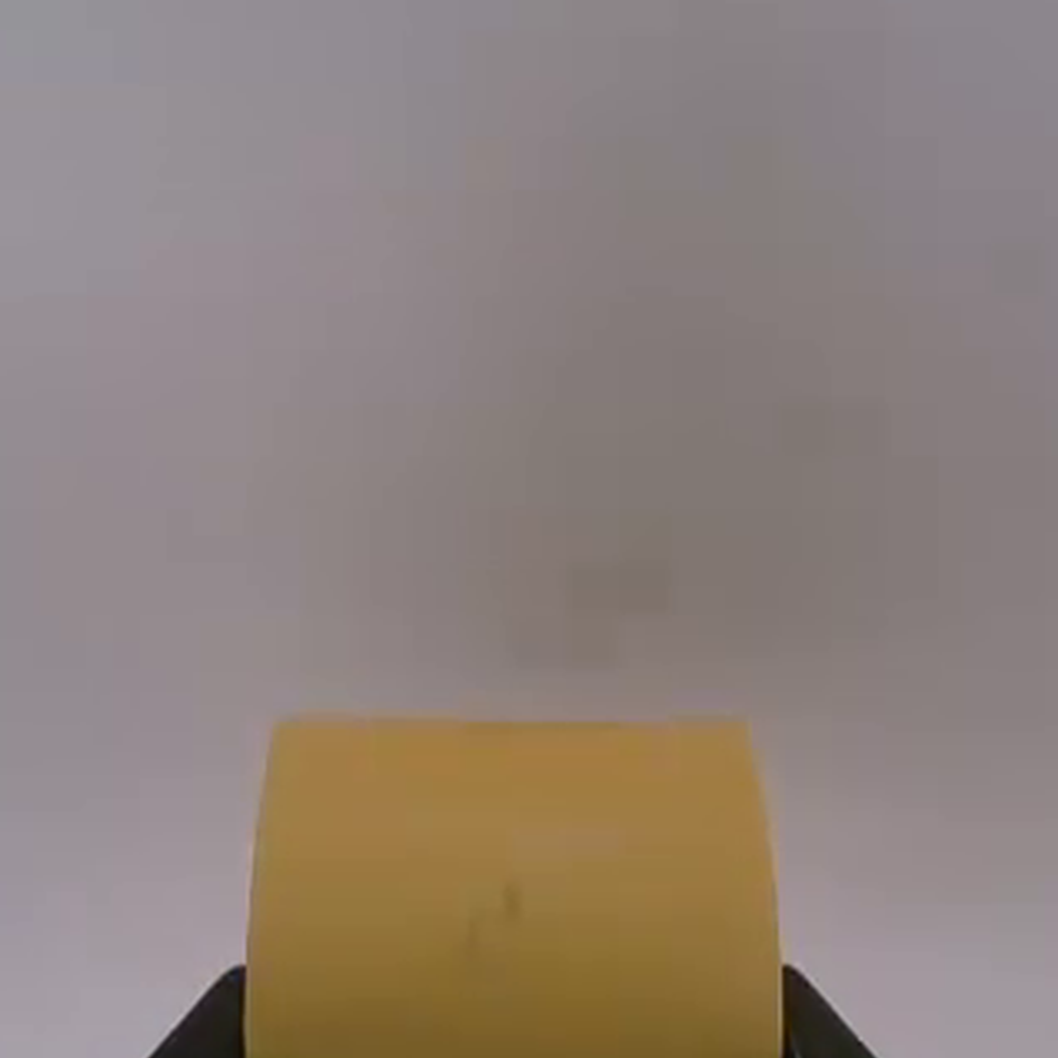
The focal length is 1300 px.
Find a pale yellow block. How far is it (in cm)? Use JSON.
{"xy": [514, 969], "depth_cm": 7.8}
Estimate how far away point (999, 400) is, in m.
0.14
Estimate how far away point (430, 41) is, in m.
0.13
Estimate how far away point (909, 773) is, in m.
0.15
